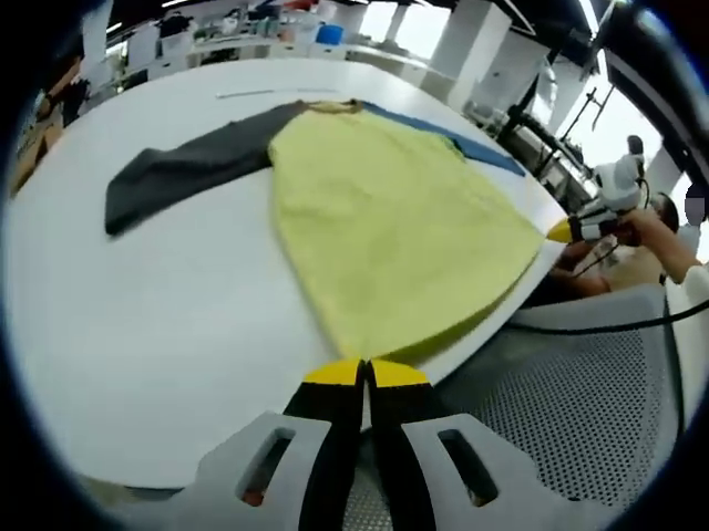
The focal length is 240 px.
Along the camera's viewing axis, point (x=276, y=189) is 21 cm out.
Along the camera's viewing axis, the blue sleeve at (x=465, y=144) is 45 cm out.
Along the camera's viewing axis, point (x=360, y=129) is 33 cm out.
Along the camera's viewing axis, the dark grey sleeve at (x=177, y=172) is 18 cm out.
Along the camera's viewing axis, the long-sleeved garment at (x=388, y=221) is 22 cm out.
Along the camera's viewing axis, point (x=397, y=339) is 16 cm out.
